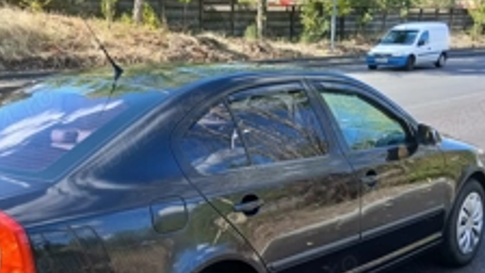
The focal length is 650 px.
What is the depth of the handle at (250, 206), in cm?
272.0
